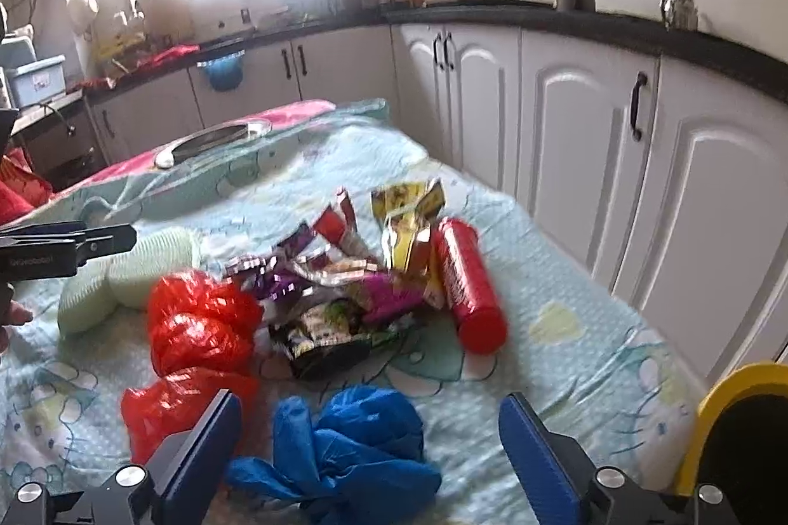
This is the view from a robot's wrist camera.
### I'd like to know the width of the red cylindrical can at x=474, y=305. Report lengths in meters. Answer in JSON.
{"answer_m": 0.025}

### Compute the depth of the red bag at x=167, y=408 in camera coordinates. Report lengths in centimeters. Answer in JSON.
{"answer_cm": 13.6}

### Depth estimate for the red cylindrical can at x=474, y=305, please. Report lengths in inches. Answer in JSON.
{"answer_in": 7.5}

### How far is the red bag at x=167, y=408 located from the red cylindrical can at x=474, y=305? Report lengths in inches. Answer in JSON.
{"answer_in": 5.9}

